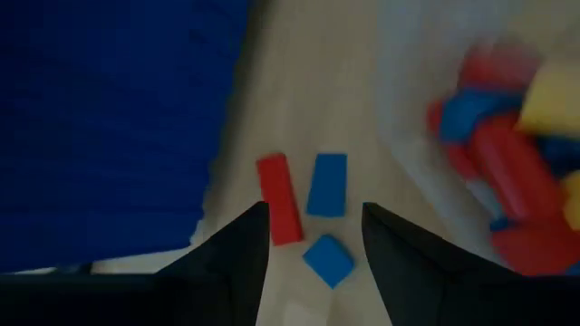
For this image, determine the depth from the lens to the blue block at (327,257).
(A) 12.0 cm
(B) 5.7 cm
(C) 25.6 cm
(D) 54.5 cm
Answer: (C) 25.6 cm
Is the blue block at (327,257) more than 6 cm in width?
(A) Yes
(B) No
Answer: (B) No
